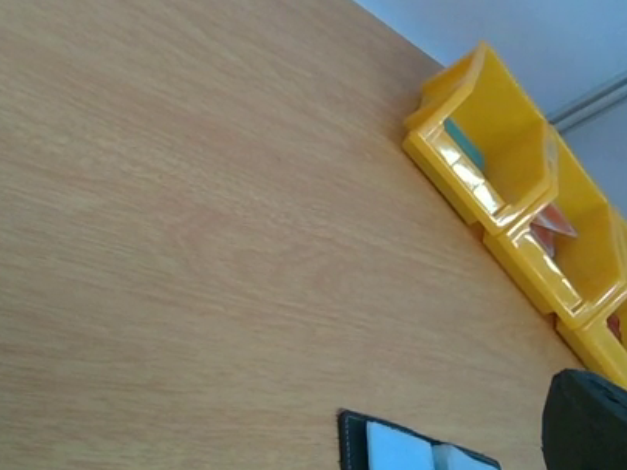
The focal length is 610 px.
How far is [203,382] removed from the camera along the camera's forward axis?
28.4 centimetres

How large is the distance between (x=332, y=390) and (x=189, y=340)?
0.098 m

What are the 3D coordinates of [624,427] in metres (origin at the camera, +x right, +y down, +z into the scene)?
(0.038, 0.023, 0.080)

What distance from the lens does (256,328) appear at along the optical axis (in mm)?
325

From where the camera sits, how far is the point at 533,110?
64.1 centimetres

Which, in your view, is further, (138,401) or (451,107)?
(451,107)

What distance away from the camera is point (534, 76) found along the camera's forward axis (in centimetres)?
85.6

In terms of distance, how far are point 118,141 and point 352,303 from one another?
0.180 metres

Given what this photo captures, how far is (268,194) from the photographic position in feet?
1.254

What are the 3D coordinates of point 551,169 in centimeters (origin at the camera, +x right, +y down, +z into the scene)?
(21.8, -6.1, 57.3)

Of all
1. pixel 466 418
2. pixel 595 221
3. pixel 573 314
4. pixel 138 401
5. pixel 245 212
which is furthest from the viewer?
pixel 595 221

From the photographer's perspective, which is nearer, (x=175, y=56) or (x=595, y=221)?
(x=175, y=56)

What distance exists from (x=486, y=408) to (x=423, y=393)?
0.078 meters

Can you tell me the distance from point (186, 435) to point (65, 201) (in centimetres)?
11.7

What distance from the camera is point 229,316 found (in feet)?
1.033

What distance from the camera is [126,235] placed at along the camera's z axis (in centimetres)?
28.6

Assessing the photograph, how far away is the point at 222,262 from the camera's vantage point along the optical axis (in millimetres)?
327

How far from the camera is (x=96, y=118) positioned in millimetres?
304

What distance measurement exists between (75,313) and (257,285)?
0.373ft

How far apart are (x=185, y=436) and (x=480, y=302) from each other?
13.08 inches

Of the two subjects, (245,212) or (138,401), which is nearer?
(138,401)

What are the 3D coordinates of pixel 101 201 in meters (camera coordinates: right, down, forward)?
(-0.102, -0.016, 0.283)

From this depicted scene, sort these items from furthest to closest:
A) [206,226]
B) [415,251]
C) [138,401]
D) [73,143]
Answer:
[415,251] > [206,226] > [73,143] > [138,401]
